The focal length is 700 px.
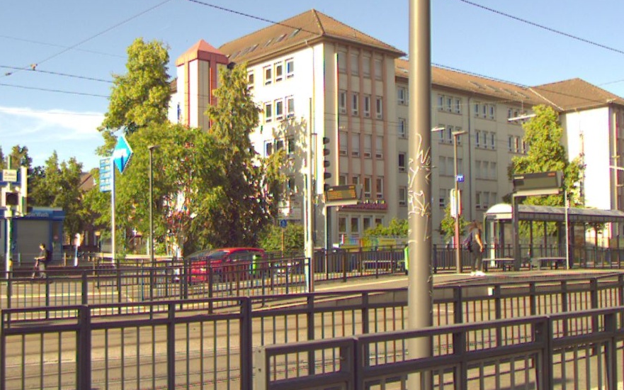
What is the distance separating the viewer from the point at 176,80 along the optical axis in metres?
63.0

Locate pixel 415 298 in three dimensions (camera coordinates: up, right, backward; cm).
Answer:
(-46, 47, -334)

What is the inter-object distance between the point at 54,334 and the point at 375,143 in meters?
52.0

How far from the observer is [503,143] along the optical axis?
84570 mm

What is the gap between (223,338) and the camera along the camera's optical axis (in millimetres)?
10111

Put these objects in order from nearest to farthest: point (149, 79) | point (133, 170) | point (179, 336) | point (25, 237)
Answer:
point (179, 336)
point (133, 170)
point (25, 237)
point (149, 79)

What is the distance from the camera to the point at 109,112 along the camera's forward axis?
204 feet

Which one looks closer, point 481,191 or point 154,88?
point 154,88

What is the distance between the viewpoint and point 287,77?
5947cm

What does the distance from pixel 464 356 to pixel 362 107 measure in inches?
2060

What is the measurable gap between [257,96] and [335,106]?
6.37 m

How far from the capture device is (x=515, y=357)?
8.81 metres

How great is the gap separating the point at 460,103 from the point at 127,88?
36.6 meters

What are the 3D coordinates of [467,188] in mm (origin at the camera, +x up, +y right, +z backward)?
(652, 16432, -79296)

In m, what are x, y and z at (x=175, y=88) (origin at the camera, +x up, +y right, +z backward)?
(9.33, -12.52, -63.08)

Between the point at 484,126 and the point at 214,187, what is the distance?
1763 inches

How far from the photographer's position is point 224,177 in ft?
172

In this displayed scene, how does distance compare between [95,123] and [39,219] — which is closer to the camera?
[39,219]

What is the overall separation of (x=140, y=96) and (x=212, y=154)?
1840 centimetres

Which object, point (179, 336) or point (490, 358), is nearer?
point (490, 358)

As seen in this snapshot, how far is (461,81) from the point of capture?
79.8 metres

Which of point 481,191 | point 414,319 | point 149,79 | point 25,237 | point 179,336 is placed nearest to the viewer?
point 414,319

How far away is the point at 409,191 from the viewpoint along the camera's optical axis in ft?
10.9
